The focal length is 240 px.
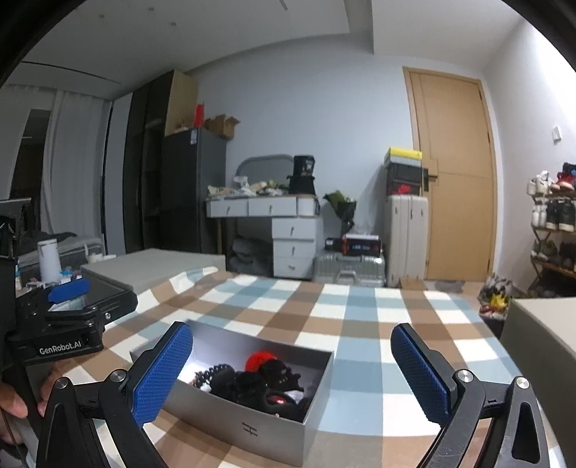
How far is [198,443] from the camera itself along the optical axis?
136mm

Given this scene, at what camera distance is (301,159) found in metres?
1.766

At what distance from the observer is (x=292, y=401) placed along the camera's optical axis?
0.160 meters

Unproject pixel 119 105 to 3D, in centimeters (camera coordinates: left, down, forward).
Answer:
(227.9, -181.4, 230.0)

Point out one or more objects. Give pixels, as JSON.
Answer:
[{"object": "red pom-pom", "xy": [260, 360]}]

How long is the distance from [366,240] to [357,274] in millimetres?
219

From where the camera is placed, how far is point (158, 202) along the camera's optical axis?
2.242 m

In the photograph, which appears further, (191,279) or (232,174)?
(232,174)

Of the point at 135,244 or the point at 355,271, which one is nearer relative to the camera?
the point at 355,271

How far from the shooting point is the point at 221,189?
2.198 meters

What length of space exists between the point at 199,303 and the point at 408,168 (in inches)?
65.48

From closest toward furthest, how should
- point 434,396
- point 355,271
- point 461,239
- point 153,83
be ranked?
point 434,396 < point 355,271 < point 461,239 < point 153,83

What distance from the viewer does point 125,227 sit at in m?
2.424

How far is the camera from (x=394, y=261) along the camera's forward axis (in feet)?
5.045

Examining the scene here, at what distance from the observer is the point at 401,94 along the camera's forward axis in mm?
1826

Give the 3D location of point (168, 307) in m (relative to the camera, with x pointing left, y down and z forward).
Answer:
(0.254, 0.149, 0.440)

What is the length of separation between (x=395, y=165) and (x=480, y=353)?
1599 millimetres

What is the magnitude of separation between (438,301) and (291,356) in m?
0.408
